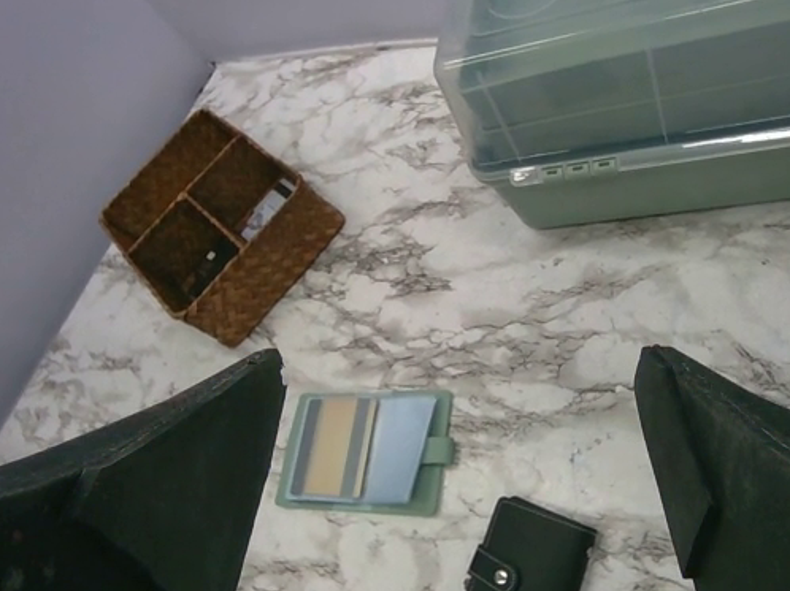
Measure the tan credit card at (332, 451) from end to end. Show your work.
Real size ~ 8.9 cm
Endpoints: (324, 498), (343, 397)
Size in pixels = sqrt((343 - 324)**2 + (498 - 397)**2) = 103 px
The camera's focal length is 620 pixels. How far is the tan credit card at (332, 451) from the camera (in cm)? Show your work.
Depth = focal length * real size / size in pixels = 620 * 8.9 / 103 = 53.6 cm
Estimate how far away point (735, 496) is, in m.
0.10
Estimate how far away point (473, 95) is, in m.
0.43
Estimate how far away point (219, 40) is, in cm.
95.1
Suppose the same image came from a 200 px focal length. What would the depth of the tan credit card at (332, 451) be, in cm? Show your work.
Depth = focal length * real size / size in pixels = 200 * 8.9 / 103 = 17.3 cm
